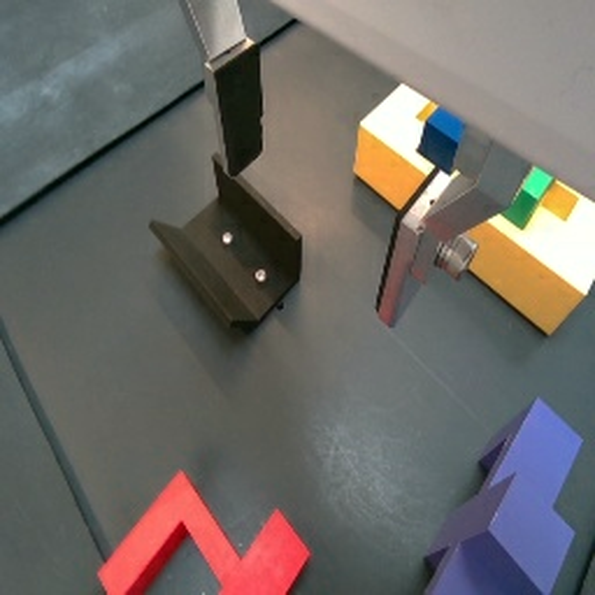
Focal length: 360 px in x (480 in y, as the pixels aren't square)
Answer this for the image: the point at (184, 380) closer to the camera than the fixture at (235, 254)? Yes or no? Yes.
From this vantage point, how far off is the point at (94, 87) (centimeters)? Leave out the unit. 47.3
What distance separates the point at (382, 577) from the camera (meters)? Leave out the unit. 0.253
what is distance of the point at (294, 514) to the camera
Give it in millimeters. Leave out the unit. 270
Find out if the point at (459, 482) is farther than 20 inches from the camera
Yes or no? No.
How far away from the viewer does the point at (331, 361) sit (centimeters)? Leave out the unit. 32.3
